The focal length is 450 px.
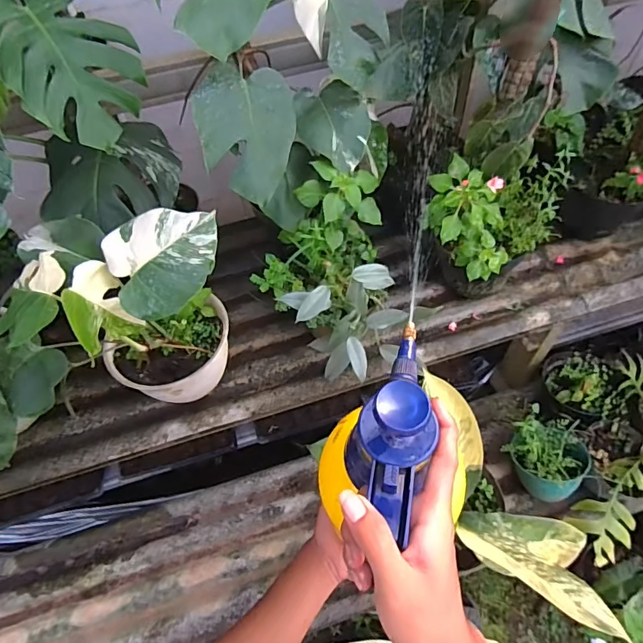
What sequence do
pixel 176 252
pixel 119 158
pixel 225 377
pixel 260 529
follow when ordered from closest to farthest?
pixel 176 252, pixel 119 158, pixel 225 377, pixel 260 529

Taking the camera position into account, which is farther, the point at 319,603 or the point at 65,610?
the point at 65,610

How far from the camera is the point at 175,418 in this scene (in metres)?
0.852

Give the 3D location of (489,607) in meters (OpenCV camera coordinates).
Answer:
(0.471, 0.800, 1.263)

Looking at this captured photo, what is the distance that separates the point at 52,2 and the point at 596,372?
1173 millimetres

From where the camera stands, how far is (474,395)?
1237 mm

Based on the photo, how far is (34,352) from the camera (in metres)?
0.666

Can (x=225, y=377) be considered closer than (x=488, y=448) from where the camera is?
Yes

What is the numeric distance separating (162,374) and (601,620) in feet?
2.389

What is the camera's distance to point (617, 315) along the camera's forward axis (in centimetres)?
126.4

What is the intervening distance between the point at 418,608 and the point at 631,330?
1.788 metres

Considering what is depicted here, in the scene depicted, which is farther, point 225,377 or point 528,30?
point 225,377

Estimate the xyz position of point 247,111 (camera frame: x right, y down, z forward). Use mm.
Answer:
(-107, -301, 647)

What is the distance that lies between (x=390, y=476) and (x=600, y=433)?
930 mm

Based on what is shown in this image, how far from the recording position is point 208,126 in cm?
62.1

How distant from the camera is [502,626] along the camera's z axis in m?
1.239

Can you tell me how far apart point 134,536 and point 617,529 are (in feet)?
3.357

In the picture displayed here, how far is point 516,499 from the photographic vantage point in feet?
3.322

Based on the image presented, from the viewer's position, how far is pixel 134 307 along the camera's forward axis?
56.2 centimetres

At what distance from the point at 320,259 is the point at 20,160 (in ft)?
1.677

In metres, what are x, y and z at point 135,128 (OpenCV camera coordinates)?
(-0.314, -0.326, 0.764)

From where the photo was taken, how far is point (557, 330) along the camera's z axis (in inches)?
38.28

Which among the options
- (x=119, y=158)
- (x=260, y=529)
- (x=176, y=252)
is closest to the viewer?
(x=176, y=252)
